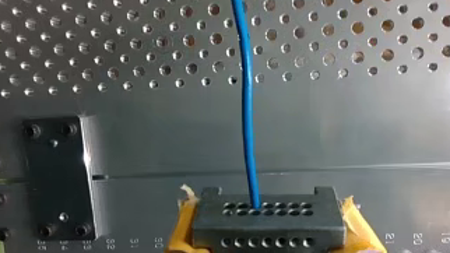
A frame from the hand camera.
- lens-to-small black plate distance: 33.2 centimetres
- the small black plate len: 9.7 centimetres
